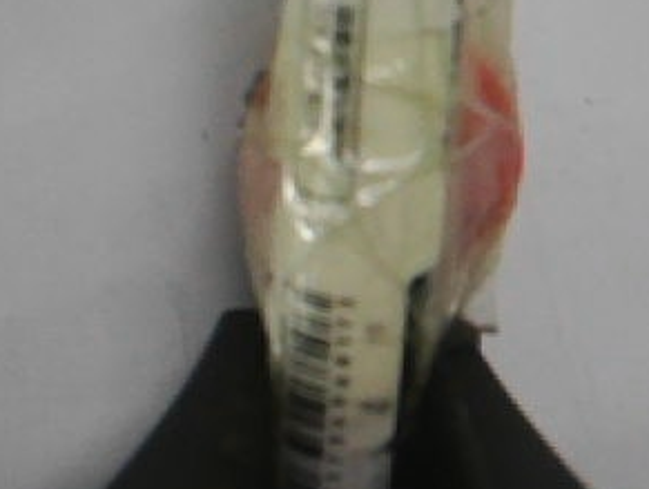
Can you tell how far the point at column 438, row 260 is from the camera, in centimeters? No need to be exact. 10 centimeters.
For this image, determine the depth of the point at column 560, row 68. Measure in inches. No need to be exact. 5 inches.
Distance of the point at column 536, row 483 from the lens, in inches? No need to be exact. 3 inches.
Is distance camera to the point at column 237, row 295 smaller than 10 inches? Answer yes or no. Yes.
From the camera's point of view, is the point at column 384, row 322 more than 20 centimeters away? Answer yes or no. No.
